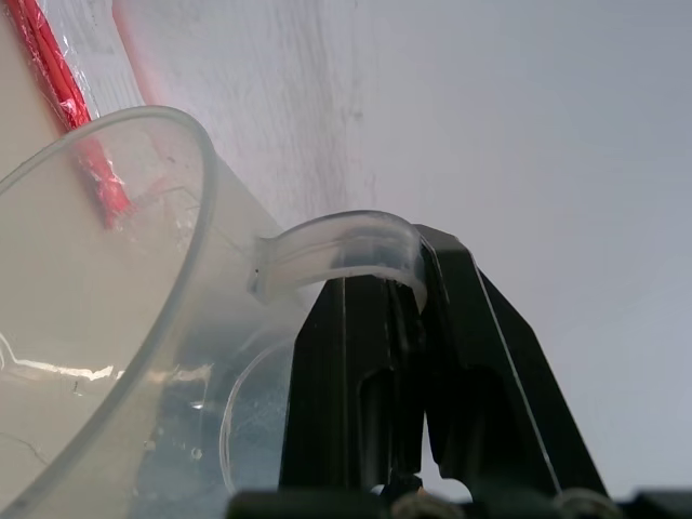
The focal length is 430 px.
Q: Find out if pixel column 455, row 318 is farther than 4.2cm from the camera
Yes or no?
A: yes
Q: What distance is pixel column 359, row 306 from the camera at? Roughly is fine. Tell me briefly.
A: About 7cm from the camera.
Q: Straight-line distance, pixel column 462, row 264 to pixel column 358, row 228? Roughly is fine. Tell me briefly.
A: Around 2cm.
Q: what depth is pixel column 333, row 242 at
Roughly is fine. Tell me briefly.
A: Roughly 7cm.
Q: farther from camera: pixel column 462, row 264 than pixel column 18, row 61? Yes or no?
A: no
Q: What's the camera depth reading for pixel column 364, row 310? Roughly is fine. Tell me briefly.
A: About 7cm from the camera.
